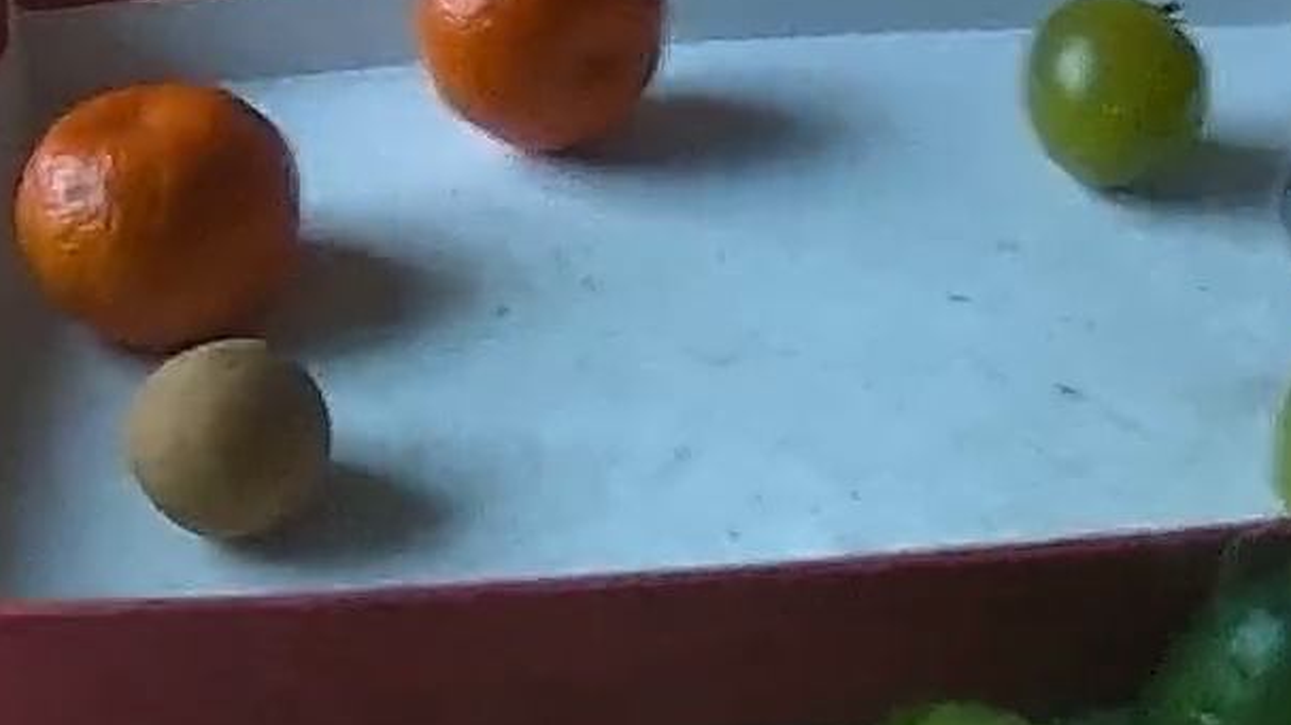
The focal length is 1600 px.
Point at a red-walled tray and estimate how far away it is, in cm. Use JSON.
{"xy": [785, 415], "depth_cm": 22.9}
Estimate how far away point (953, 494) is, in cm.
21.8
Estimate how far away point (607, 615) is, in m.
0.16
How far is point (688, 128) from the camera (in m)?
0.29
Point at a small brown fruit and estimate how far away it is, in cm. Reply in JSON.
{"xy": [230, 434], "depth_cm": 19.5}
